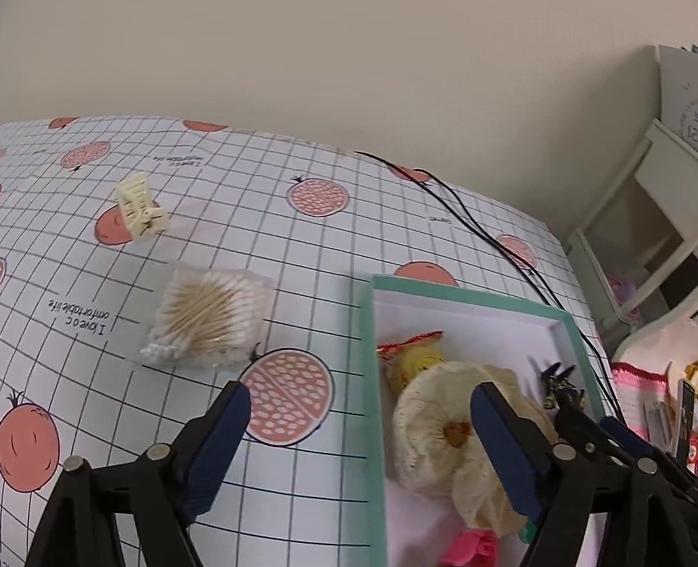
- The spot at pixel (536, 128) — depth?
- I'd say 0.402 m.
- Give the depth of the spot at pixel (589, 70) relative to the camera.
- The spot at pixel (589, 70) sits about 0.305 m away.
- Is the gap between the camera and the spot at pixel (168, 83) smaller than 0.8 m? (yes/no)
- Yes.
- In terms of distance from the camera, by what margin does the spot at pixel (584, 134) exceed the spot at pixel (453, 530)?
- by 0.224 m
